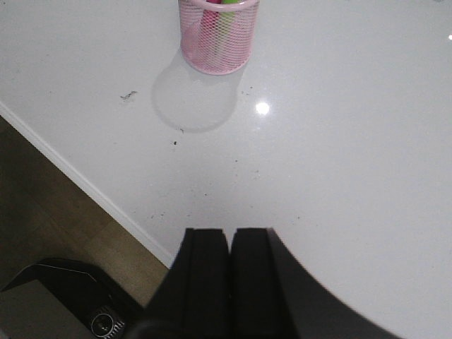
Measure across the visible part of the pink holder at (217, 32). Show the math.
Actual span ≈ 7.4 cm
Opposite edges: (181, 37), (252, 37)
Span in pixels = 252 − 181 = 71 px
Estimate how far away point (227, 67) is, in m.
0.384
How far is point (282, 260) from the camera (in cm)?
9.4
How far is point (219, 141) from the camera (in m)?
0.361
